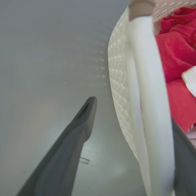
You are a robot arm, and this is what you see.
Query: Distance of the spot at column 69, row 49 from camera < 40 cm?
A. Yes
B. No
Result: A.
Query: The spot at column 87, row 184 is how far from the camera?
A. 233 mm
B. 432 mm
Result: A.
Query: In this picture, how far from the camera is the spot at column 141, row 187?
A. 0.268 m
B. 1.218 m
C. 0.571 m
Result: A.
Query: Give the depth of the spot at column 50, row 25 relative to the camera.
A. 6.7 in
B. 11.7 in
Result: A.
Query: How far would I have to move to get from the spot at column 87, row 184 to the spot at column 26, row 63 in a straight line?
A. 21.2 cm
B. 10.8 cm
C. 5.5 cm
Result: A.
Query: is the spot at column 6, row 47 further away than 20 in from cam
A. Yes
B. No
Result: B.
